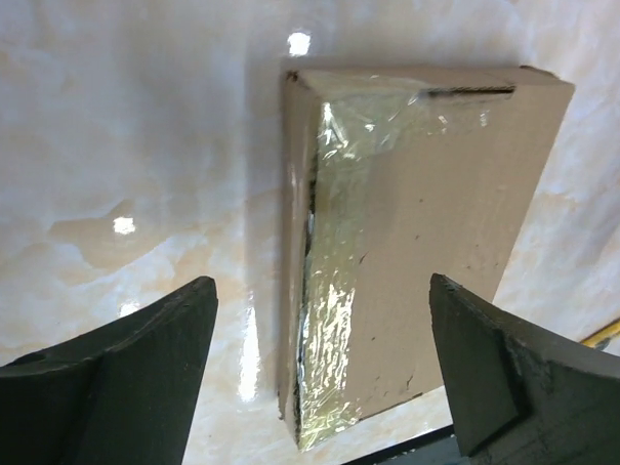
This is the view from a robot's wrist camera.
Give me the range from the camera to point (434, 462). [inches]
16.8 inches
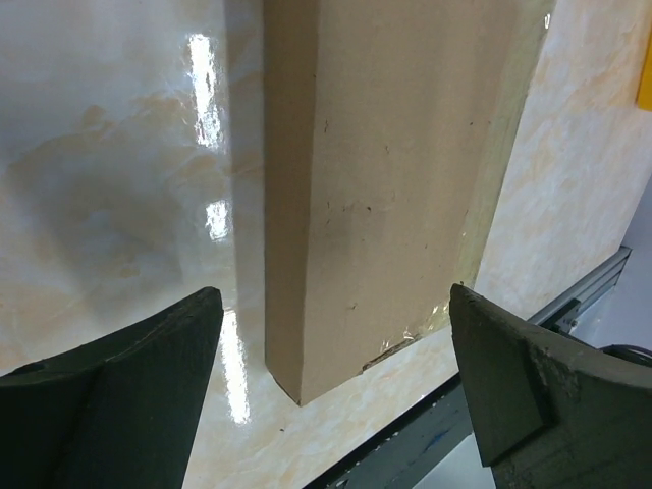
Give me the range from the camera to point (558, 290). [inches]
20.1 inches
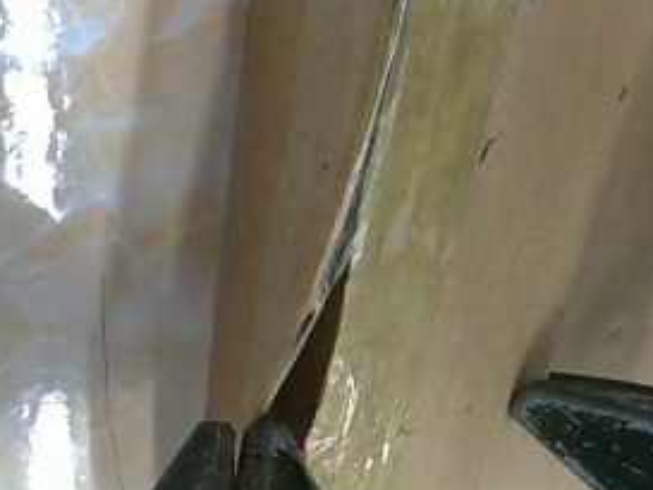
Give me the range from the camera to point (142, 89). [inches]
5.3 inches
